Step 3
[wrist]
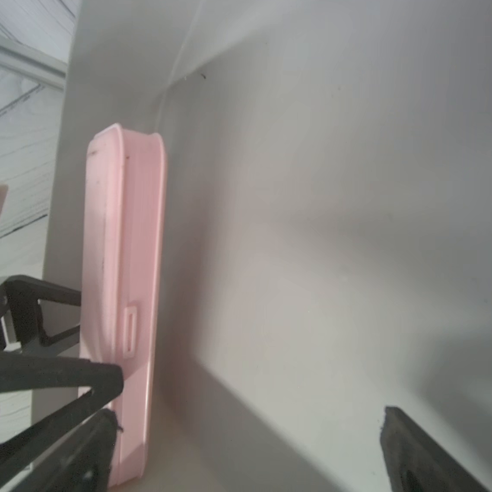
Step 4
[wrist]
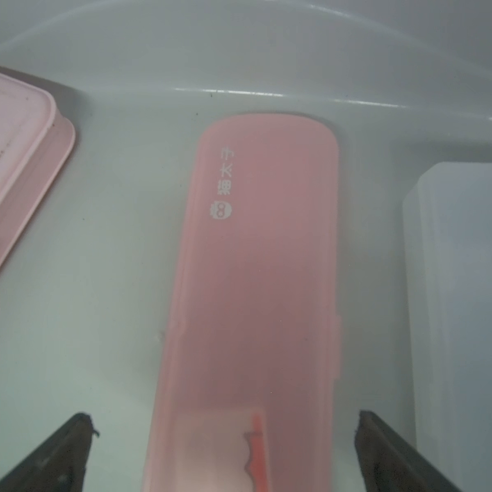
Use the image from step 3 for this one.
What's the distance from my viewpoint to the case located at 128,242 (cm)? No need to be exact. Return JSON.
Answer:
{"value_cm": 14}
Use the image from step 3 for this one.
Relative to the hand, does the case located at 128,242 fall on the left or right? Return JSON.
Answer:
{"value": "left"}
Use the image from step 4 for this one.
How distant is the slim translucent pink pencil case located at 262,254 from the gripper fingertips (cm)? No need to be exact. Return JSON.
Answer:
{"value_cm": 7}
